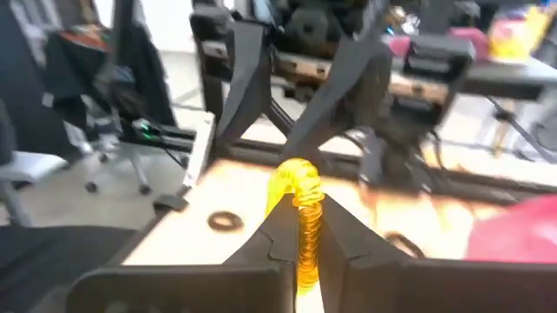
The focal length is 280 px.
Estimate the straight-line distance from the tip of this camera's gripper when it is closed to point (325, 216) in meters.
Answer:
0.025

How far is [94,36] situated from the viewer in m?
1.420

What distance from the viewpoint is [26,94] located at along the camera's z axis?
171.9 centimetres

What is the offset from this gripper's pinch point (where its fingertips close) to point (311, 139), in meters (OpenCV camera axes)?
(0.009, -0.029, 0.043)

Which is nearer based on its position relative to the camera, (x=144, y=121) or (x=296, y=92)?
(x=296, y=92)

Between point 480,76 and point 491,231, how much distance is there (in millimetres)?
497

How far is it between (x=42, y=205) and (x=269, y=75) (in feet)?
6.887

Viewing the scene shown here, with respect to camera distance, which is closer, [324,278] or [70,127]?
[324,278]

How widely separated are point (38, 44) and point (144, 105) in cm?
171.9

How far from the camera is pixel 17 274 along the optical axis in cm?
58.3

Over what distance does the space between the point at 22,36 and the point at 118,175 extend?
992mm

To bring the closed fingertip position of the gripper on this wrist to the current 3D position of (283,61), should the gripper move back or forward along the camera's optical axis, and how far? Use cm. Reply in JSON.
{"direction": "forward", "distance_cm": 8.4}

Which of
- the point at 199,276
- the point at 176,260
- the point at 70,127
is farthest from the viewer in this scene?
the point at 70,127

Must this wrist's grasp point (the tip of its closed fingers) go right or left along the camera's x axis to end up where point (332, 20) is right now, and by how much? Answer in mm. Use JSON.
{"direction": "right", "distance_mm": 25}

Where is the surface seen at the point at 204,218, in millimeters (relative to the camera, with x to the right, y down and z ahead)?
(-116, 98, 463)

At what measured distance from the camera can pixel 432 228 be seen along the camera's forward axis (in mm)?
442

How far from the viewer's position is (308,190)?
3.42 inches

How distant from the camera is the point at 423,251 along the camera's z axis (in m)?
0.402

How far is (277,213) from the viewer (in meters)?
0.086

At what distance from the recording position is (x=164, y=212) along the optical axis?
1.558 ft

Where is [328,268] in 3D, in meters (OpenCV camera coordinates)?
(0.014, 0.029, 0.075)

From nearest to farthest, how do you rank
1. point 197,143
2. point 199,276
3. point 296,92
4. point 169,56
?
point 199,276 < point 296,92 < point 197,143 < point 169,56

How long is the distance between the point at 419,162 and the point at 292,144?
18.16 inches

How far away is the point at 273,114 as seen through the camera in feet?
1.772

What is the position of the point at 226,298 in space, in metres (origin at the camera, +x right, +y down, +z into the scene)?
(-0.006, 0.018, 0.036)

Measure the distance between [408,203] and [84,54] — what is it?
63.09 inches

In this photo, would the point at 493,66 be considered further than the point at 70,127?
No
